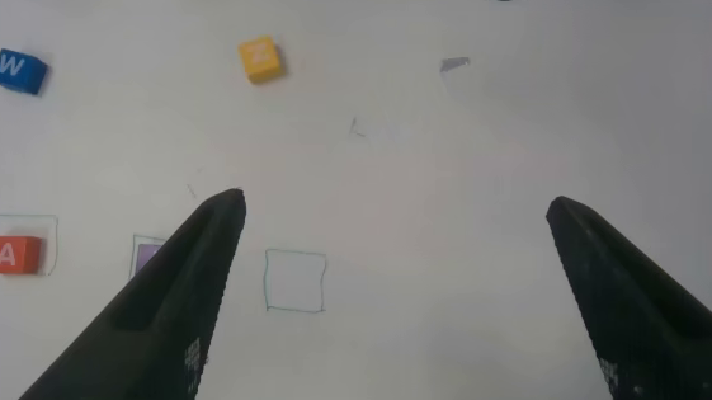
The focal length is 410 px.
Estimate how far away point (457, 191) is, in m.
0.349
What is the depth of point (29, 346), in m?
0.324
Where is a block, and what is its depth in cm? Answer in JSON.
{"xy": [18, 73], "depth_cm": 33.9}
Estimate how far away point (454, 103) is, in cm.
35.9
